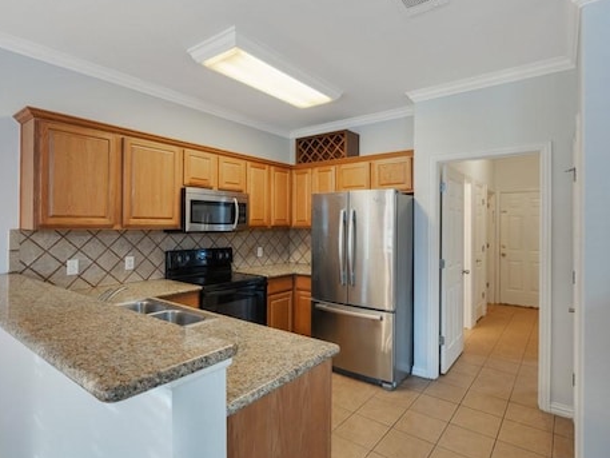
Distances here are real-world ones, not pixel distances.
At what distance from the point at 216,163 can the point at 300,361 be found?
2.51 metres

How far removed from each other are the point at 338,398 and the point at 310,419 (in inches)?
69.4

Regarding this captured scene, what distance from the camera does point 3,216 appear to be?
91.9 inches

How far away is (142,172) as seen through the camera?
2705mm

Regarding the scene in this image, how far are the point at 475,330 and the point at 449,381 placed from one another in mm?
1819

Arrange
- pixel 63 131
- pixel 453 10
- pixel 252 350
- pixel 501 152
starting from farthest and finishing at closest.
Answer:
pixel 501 152, pixel 63 131, pixel 453 10, pixel 252 350

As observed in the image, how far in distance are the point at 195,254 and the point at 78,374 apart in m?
2.82

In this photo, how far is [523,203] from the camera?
19.3 feet

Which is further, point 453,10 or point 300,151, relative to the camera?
point 300,151

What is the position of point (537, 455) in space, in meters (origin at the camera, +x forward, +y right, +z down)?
(2.09, 1.43, 1.39)

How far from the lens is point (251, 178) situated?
11.9 ft

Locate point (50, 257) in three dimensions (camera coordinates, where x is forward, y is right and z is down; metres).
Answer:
(2.52, -1.85, 0.20)

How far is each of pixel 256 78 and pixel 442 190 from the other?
1918 millimetres

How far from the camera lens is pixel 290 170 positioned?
4.13 metres

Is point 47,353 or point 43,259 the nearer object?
point 47,353

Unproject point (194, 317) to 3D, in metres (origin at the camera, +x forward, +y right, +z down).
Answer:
(1.85, -0.59, 0.47)

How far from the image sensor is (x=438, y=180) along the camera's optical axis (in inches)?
122

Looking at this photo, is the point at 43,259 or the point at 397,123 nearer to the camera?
the point at 43,259

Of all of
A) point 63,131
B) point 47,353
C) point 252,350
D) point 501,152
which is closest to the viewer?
point 47,353

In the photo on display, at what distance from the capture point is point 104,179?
2498 millimetres

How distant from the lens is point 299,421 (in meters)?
1.19

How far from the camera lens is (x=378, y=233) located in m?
3.00

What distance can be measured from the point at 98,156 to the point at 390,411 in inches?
113
